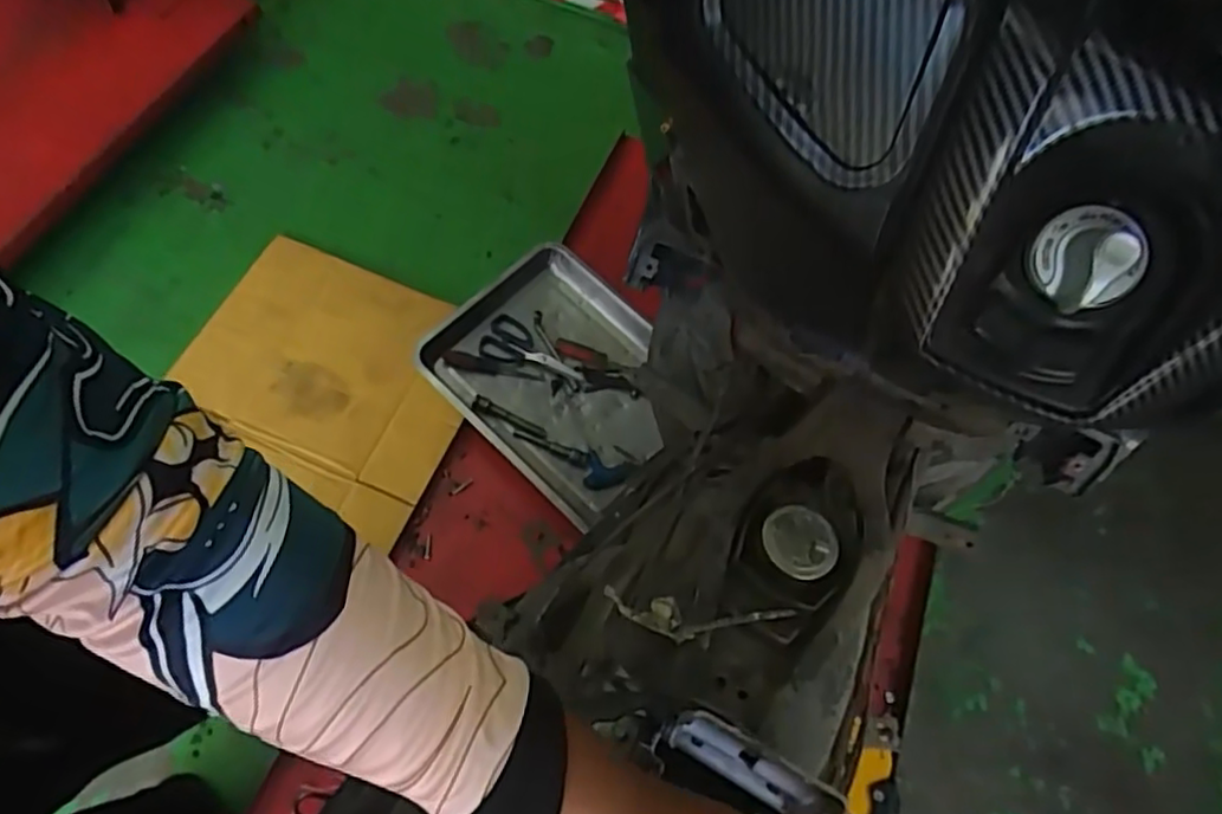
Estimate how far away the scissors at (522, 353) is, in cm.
124.3
